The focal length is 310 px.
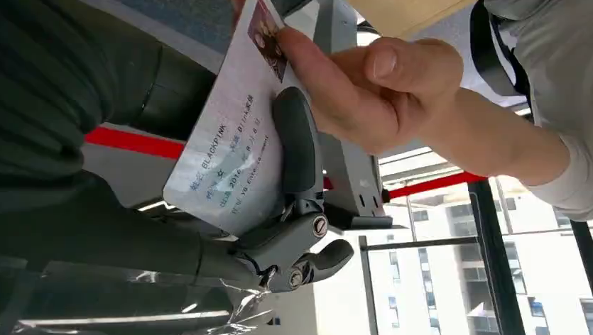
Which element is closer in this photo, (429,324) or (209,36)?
(209,36)

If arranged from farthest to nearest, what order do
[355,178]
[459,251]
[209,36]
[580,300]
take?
[459,251] > [580,300] > [209,36] > [355,178]

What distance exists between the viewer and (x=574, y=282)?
8.134 ft

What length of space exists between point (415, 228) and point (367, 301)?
1.049m

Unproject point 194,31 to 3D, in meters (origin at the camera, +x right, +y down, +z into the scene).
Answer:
(-0.495, -0.665, 1.501)

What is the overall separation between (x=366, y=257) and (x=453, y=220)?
3.695 ft

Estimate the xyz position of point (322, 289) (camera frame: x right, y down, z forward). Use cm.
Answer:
(25.8, 120.0, 298.7)

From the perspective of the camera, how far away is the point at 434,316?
3.201 m

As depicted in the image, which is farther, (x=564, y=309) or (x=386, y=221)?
(x=564, y=309)

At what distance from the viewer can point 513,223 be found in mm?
2848

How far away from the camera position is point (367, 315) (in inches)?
139.24

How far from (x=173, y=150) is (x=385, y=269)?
3399 mm

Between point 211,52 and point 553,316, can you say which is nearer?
point 211,52

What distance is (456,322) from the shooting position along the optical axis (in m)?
3.065

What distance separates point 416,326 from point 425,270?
0.605 metres

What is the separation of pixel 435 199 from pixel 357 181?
2.646 m

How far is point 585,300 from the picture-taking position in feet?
7.930

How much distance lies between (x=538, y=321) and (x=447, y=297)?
2.504ft

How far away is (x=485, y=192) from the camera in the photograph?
2.905 meters

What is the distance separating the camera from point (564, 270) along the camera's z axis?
8.331 feet

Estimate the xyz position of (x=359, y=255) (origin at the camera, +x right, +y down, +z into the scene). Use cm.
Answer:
(77.7, 108.7, 375.3)

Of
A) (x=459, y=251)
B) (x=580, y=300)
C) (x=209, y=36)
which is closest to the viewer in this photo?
(x=209, y=36)

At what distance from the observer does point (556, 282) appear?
8.372 ft
